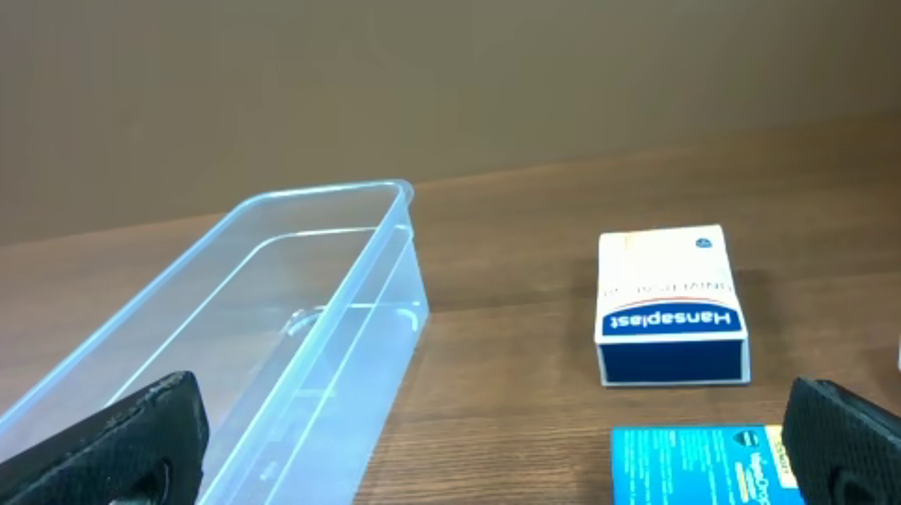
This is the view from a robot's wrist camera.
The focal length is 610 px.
Centring the box at (672, 330) horizontally in the photo means moving it to the left.
Measured against the container at (282, 312), the box at (672, 330) falls to the right in the image.
